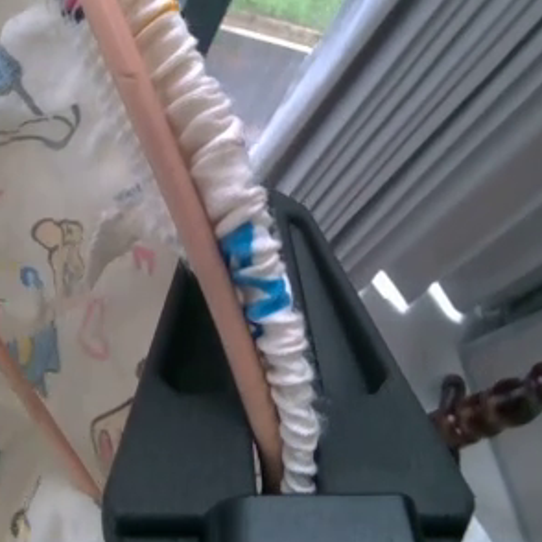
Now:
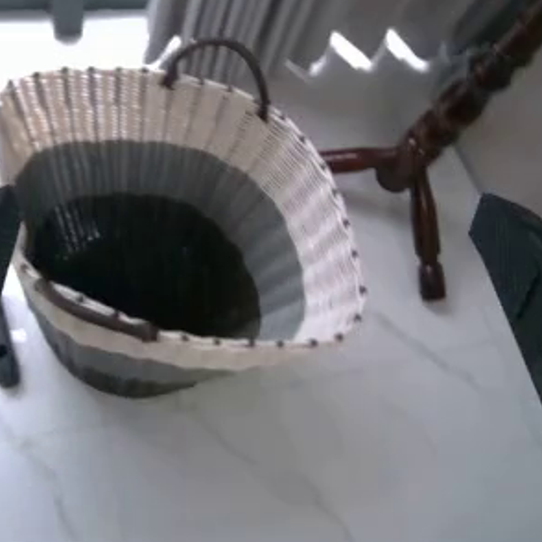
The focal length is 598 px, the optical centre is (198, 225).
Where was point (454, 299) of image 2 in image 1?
out of view
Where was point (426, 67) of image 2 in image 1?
[460, 318]
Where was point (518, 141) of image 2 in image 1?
out of view
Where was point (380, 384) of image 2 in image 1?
out of view
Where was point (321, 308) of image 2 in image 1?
out of view
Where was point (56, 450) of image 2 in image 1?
out of view
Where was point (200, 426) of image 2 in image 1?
out of view
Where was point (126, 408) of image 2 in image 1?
out of view
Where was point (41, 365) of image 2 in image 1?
out of view
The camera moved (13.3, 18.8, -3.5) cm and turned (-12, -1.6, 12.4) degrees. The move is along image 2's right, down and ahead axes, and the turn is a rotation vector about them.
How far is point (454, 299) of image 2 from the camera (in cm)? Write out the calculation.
Same point in image 1: out of view, so can't triangulate
Depth by eye ~ 134.1 cm
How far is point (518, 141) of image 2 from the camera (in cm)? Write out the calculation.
Same point in image 1: out of view, so can't triangulate
Depth by eye ~ 131.7 cm
